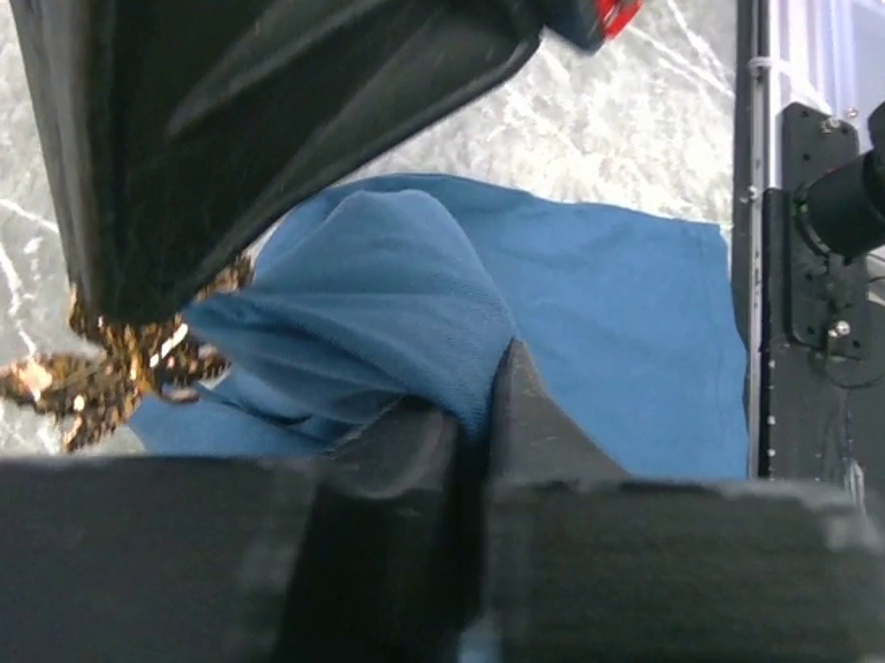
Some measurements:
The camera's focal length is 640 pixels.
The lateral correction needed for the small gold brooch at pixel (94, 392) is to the left.
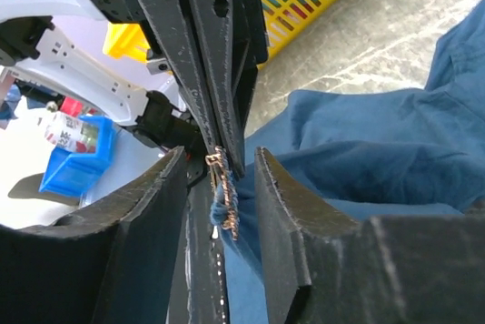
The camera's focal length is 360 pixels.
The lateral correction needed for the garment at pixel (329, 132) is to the right.
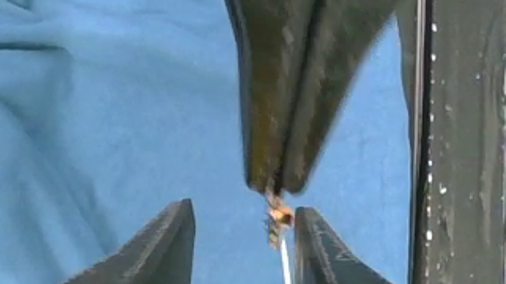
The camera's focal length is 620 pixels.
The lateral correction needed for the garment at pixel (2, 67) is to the left.
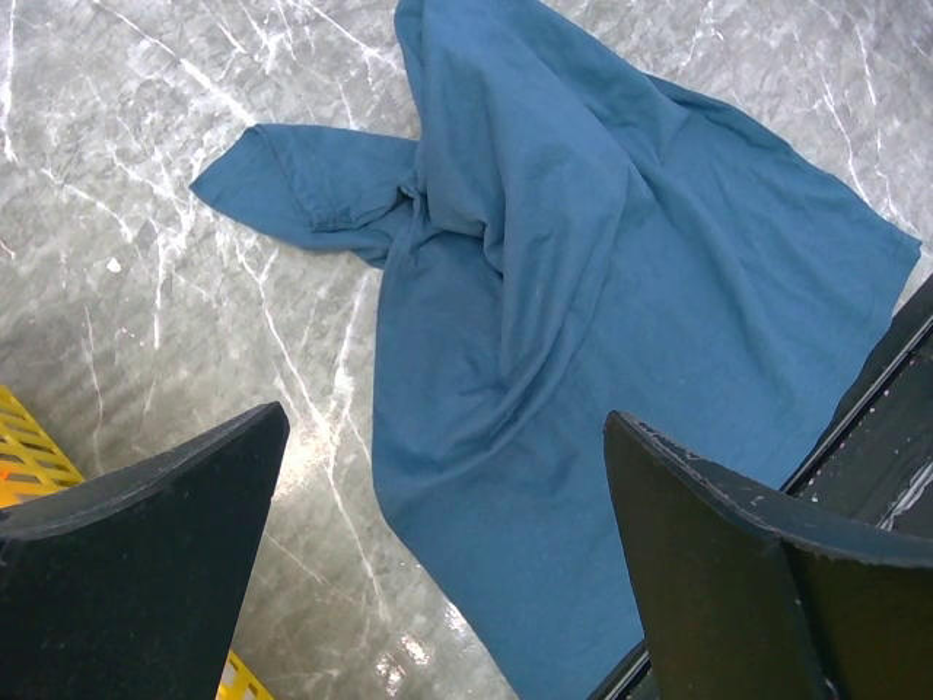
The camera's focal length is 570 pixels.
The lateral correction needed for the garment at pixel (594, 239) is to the right.
